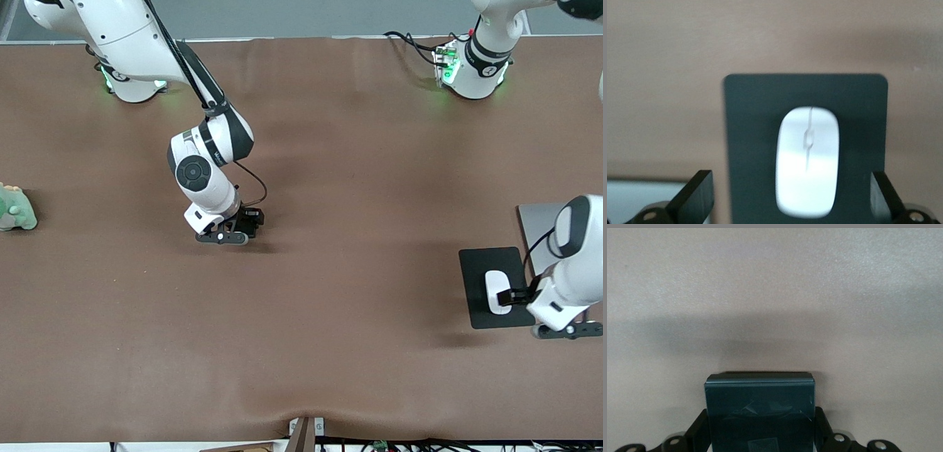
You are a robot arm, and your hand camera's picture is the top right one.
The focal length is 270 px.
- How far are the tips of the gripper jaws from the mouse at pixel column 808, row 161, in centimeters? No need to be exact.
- 10 cm.
